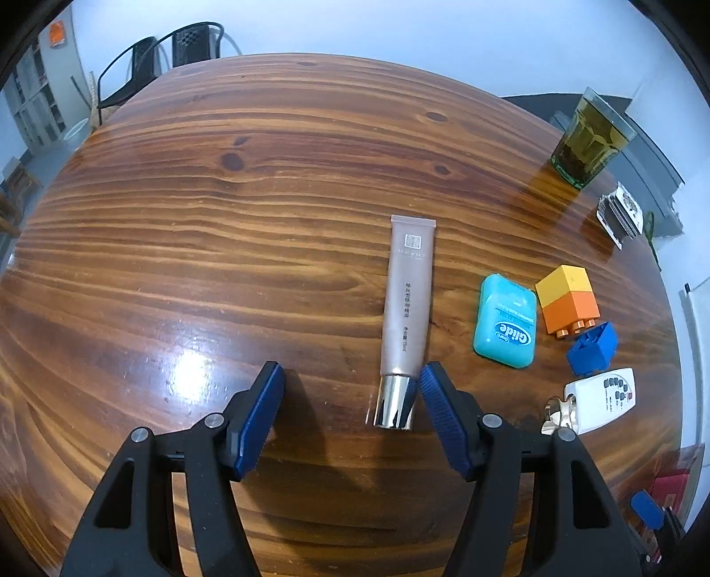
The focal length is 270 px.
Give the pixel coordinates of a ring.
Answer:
(557, 413)

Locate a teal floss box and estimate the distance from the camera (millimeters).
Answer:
[506, 322], 132 millimeters

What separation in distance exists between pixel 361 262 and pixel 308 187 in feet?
0.231

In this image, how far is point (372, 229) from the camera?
167mm

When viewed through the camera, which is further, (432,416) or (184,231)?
(184,231)

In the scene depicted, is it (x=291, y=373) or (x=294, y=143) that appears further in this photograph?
(x=294, y=143)

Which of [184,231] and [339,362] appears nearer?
[339,362]

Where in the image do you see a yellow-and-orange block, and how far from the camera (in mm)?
[568, 302], 132 mm

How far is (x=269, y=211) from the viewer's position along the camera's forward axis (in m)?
0.165

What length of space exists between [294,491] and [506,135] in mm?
416

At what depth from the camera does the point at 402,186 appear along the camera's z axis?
189mm

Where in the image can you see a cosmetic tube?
[406, 306]

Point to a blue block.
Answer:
(593, 349)

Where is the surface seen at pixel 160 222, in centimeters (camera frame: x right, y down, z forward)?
(-13.4, -5.3, 15.4)

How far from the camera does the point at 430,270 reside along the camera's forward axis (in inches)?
6.03

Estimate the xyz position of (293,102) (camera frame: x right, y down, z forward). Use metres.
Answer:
(-0.060, -0.207, 0.233)

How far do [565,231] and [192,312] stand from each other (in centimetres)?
31.9

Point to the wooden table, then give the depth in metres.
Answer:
(222, 249), 0.150 metres

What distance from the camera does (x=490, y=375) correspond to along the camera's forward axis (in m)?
0.136

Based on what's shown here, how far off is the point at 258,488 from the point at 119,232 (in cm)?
19.7

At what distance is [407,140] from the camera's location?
0.718ft

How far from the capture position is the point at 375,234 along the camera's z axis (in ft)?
0.544

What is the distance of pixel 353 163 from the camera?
0.194m
